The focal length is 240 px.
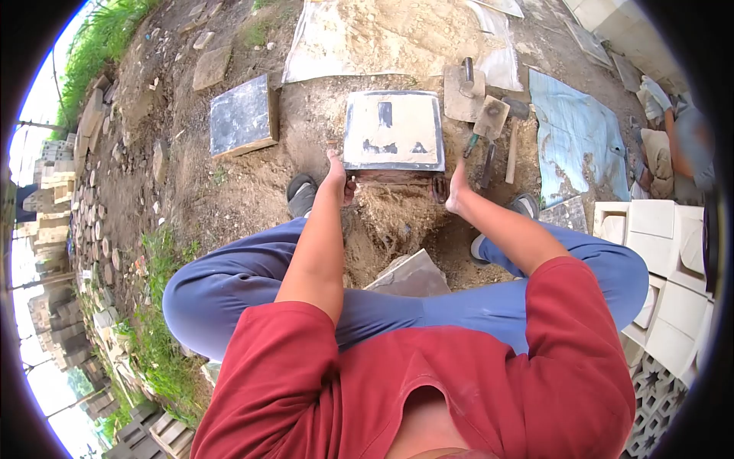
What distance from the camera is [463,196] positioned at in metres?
0.487

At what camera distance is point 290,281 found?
28.9cm

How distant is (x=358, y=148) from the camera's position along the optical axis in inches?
21.73

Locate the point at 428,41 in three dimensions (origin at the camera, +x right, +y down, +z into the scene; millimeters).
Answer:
(236, -698, 599)

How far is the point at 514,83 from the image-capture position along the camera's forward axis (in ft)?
1.881

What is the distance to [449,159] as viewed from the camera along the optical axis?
0.642 meters

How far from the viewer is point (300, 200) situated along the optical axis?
0.709 metres

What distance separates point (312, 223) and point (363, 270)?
0.383m

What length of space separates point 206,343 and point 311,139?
0.668m

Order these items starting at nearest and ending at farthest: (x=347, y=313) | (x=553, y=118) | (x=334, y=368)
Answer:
(x=334, y=368)
(x=347, y=313)
(x=553, y=118)

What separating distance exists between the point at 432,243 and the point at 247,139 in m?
0.660

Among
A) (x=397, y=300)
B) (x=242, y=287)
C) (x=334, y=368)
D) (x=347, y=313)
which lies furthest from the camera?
(x=397, y=300)

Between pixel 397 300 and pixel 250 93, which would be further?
pixel 250 93

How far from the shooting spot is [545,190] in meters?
0.604

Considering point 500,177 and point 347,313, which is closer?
point 347,313

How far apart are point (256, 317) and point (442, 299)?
34.3 cm

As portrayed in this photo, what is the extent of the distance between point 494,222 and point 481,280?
36.5cm

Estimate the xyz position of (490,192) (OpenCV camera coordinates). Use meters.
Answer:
(0.401, -0.140, 0.651)

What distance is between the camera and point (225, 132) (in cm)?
63.7

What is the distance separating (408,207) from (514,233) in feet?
1.199

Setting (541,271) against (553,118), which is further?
(553,118)

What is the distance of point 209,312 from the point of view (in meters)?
0.244

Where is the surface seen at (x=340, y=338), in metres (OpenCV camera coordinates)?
(-0.032, 0.155, 0.338)
